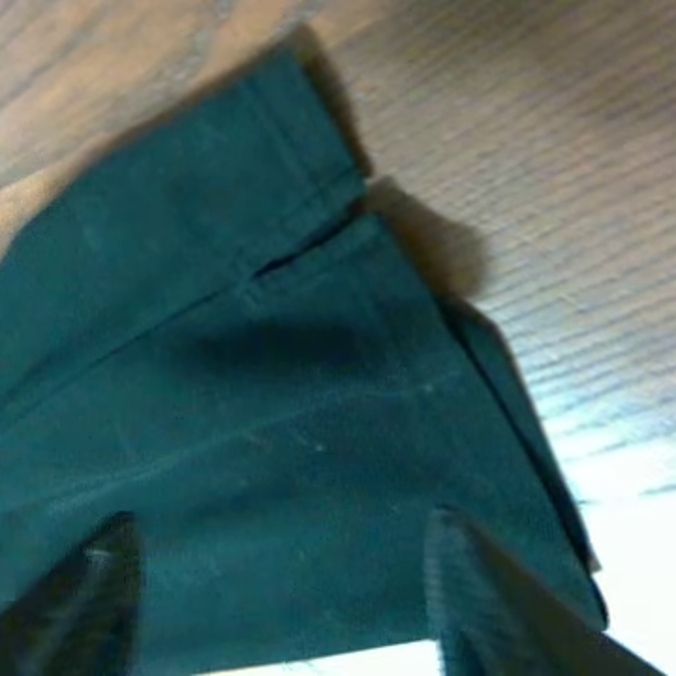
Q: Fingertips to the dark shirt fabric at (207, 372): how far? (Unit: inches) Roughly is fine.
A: I'd put it at 5 in.
